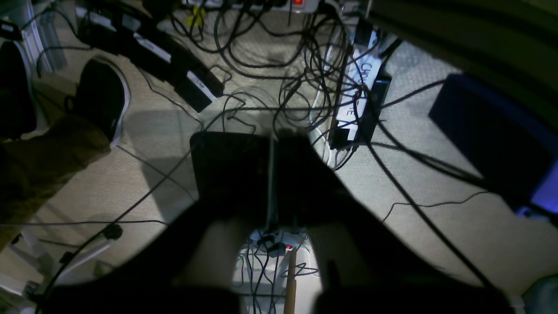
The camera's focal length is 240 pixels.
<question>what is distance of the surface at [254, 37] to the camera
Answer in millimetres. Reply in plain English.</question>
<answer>Roughly 529 mm.</answer>
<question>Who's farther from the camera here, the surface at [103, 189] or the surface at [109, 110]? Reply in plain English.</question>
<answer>That's the surface at [103, 189].</answer>
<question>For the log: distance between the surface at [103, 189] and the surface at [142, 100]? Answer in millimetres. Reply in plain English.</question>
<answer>It comes to 434 mm.</answer>
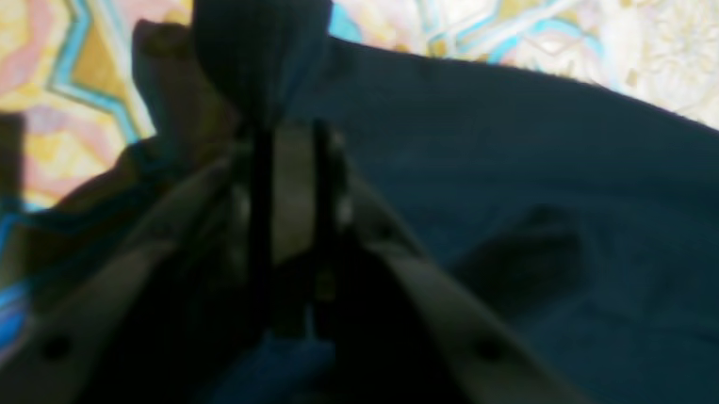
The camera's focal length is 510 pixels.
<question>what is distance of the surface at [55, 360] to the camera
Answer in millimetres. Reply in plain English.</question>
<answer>Roughly 59 mm.</answer>
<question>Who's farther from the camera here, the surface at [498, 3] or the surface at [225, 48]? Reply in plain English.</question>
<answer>That's the surface at [498, 3].</answer>
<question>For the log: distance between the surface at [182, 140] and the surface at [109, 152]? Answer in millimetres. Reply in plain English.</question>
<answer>It comes to 20 mm.</answer>
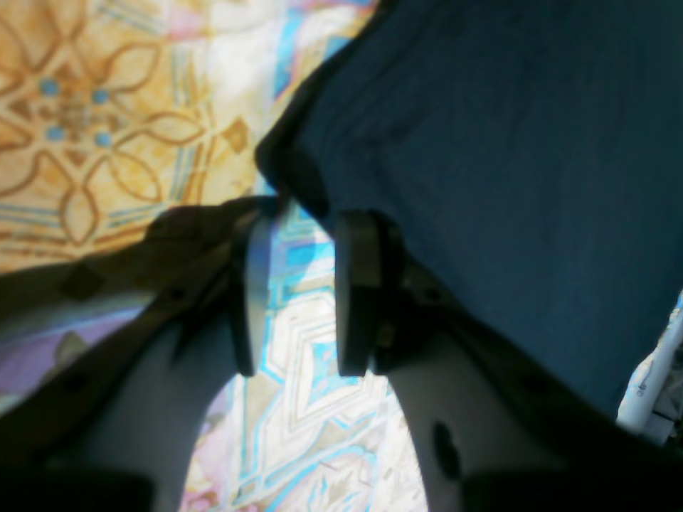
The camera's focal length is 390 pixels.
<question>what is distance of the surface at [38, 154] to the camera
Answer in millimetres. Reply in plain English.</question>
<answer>Roughly 77 mm.</answer>
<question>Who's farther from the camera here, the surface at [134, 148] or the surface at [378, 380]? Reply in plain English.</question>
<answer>That's the surface at [378, 380].</answer>
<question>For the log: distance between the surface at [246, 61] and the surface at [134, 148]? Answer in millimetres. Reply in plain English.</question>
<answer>It comes to 37 mm.</answer>
